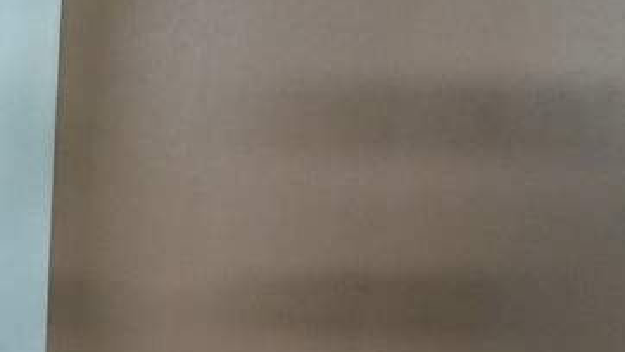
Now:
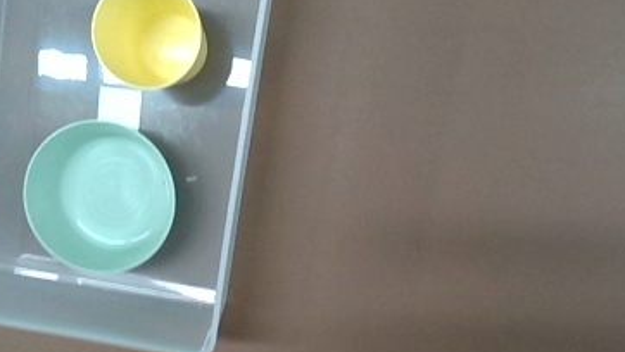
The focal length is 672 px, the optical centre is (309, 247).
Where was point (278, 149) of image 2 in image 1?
[99, 299]
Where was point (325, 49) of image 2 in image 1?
[162, 133]
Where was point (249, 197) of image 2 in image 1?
out of view
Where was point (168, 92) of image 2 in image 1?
out of view
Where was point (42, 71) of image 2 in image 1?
out of view
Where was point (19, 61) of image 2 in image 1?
out of view
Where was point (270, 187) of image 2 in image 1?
out of view
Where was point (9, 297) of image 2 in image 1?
out of view
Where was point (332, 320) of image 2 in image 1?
out of view
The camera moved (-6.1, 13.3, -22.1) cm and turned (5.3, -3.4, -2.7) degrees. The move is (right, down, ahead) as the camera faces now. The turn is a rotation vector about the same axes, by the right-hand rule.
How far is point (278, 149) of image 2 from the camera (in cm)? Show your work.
Match in image 1: (99, 299)
Lens distortion: small
Without the rotation = (99, 299) rotated by (-5.3, 3.4, 2.7) degrees = (136, 352)
Parallax in y = 352 - 149 = 203 px
Pixels from centre = 352 - 247 = 105 px
Depth = (focal length * move down - pixels from centre * move ahead) / parallax = (672 * 13.3 - 105 * (-22.1)) / 203 = (8937.6 - (-2320.5)) / 203 = 11258.1 / 203 = 55.5 cm
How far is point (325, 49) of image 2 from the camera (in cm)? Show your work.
Match in image 1: (162, 133)
Lens distortion: small
Without the rotation = (162, 133) rotated by (-5.3, 3.4, 2.7) degrees = (209, 191)
Parallax in y = 191 - 49 = 142 px
Pixels from centre = 191 - 247 = -56 px
Depth = (focal length * move down - pixels from centre * move ahead) / parallax = (672 * 13.3 - (-56) * (-22.1)) / 142 = (8937.6 - 1237.6) / 142 = 7700 / 142 = 54.2 cm
